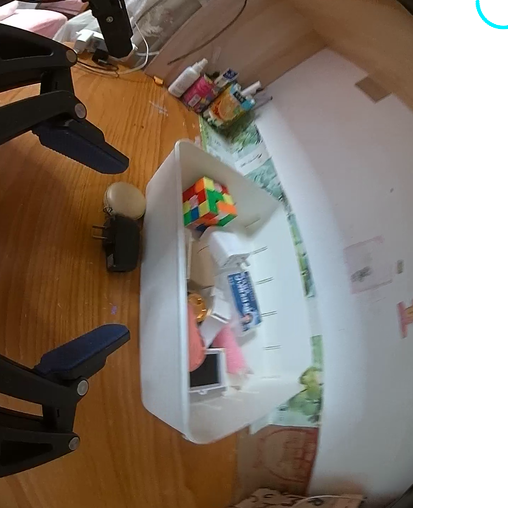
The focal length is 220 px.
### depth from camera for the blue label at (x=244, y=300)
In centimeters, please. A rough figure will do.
around 30 cm

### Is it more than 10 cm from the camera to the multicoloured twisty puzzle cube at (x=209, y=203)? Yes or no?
yes

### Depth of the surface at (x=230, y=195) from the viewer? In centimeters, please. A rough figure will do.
around 35 cm

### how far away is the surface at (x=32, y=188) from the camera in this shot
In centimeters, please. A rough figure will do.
around 17 cm

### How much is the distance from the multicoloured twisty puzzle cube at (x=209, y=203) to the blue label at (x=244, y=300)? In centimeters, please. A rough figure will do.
around 14 cm

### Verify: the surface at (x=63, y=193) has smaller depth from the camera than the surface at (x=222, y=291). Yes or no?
yes

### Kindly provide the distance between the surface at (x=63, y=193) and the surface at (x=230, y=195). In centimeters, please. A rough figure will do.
around 25 cm

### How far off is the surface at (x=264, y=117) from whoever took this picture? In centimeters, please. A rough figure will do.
around 48 cm

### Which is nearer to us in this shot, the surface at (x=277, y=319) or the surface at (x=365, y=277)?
the surface at (x=365, y=277)

